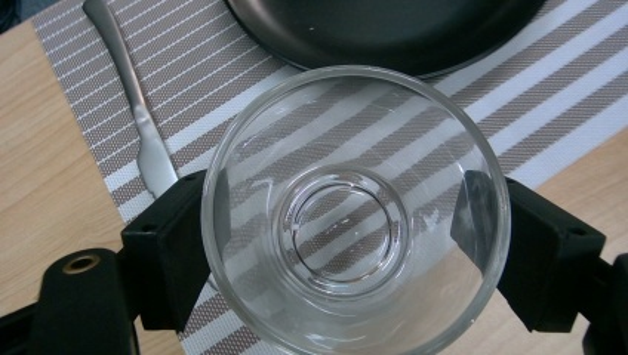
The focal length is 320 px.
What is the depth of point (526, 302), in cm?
7.3
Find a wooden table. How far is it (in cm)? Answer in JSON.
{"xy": [43, 170], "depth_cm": 21.1}
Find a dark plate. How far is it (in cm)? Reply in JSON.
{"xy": [385, 28], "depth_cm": 19.7}
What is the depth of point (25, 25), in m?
0.241
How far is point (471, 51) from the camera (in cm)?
17.1
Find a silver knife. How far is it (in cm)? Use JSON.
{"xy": [138, 111], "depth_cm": 20.9}
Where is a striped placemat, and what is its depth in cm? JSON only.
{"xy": [208, 82], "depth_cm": 21.2}
